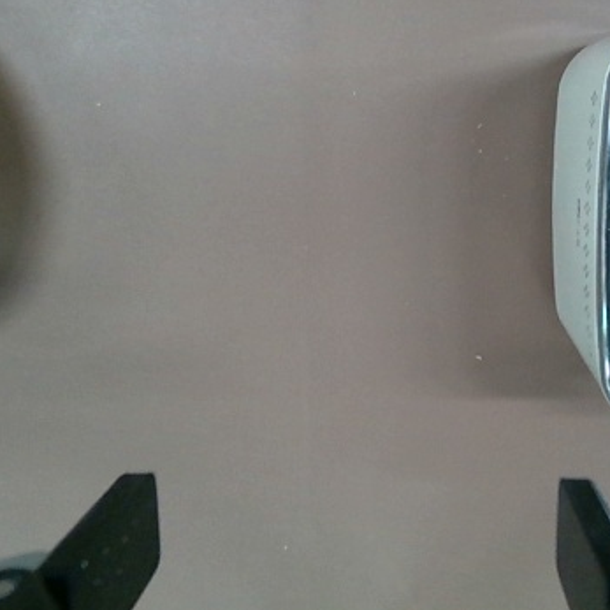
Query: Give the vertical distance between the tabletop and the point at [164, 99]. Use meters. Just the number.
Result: 0.000
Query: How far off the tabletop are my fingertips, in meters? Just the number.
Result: 0.416
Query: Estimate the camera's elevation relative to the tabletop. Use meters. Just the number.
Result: 0.566
